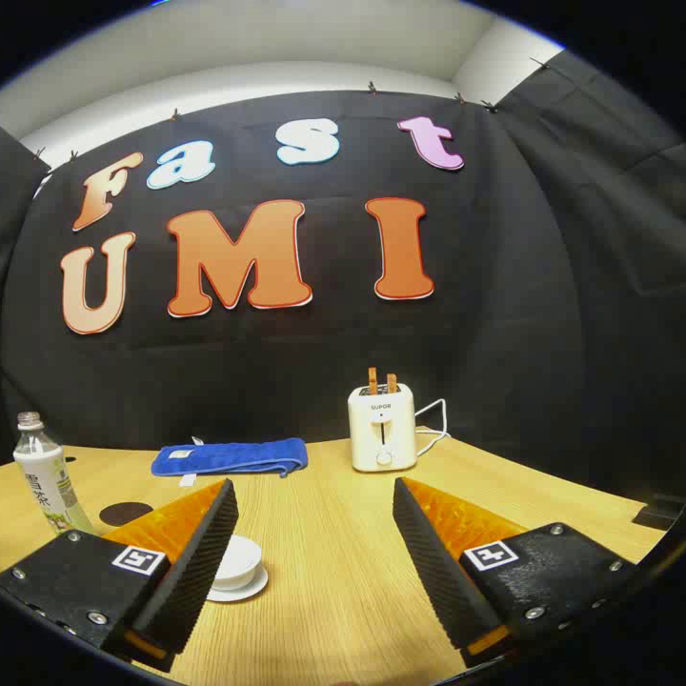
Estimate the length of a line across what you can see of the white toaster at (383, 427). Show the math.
Actual size ~ 11.8 cm
Edges: (349, 430), (413, 425)
Size in pixels = sqrt((413 - 349)**2 + (430 - 425)**2) = 64 px
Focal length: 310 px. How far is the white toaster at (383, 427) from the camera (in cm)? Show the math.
Depth = focal length * actual size / size in pixels = 310 * 11.8 / 64 = 57.2 cm
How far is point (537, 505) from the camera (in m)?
0.258
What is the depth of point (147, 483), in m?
0.494
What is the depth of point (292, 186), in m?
0.720
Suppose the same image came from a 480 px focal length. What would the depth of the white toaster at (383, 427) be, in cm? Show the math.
Depth = focal length * actual size / size in pixels = 480 * 11.8 / 64 = 88.5 cm
